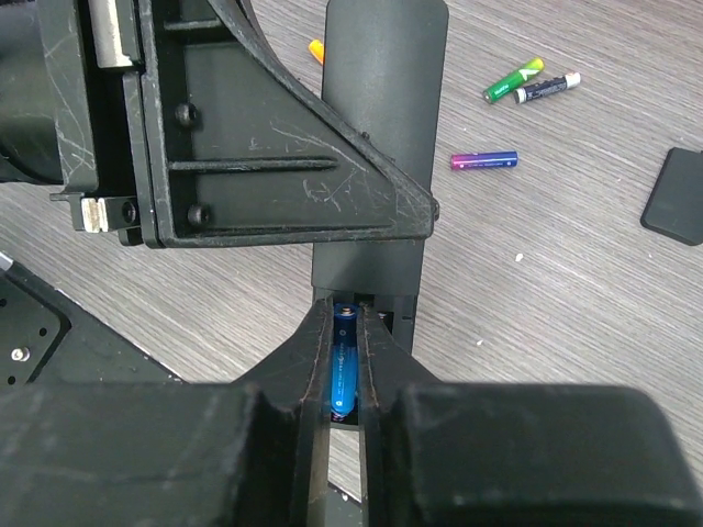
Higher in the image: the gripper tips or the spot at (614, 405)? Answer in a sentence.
In the image, the gripper tips appear higher than the spot at (614, 405).
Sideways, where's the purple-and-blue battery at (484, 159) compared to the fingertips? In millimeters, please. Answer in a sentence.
For the fingers to line up with the purple-and-blue battery at (484, 159), the hand should shift 89 millimeters right.
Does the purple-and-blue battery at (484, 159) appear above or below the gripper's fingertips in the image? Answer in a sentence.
The purple-and-blue battery at (484, 159) appears above the gripper's fingertips in the image.
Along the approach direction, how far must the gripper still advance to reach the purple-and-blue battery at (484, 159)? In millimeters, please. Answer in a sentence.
Counting only the direction the gripper points, the purple-and-blue battery at (484, 159) is ahead of the jaw tips by 153 millimeters.
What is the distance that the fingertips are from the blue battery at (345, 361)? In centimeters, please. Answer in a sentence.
From the fingertips, the distance to the blue battery at (345, 361) comes to 1.7 centimeters.
